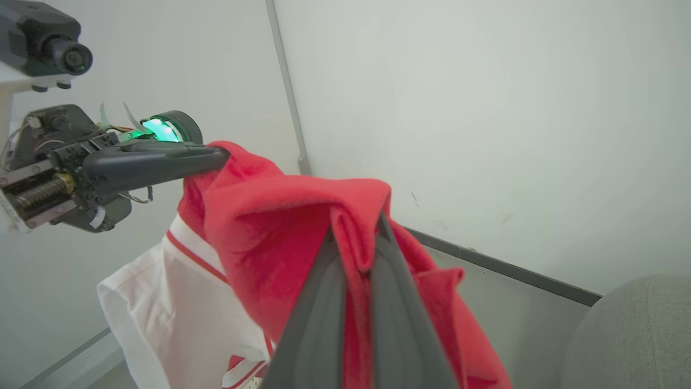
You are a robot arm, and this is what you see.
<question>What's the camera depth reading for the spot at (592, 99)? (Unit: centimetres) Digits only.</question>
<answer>48.5</answer>
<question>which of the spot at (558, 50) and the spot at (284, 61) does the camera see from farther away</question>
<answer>spot at (284, 61)</answer>
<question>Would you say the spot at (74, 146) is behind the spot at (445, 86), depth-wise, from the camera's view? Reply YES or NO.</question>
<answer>NO.</answer>
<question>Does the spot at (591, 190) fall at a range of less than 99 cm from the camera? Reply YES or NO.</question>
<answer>YES.</answer>
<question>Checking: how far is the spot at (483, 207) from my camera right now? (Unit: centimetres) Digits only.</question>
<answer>72.0</answer>
